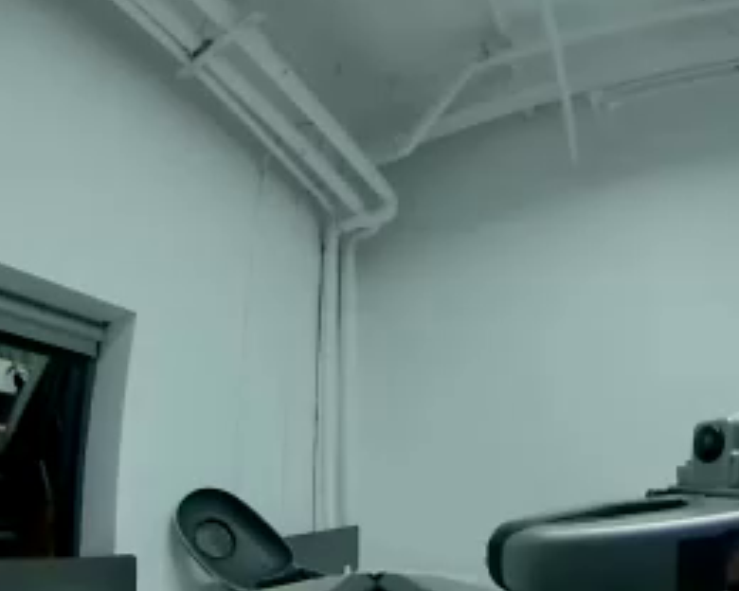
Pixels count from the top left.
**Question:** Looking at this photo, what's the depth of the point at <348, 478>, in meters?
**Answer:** 2.161 m

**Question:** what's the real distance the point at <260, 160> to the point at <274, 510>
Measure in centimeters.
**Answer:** 176.1 cm

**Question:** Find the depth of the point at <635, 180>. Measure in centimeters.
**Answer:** 216.1 cm

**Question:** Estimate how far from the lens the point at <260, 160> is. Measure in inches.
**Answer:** 88.5 in

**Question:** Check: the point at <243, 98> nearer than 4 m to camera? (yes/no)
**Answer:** Yes

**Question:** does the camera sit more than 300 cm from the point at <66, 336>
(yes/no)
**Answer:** No

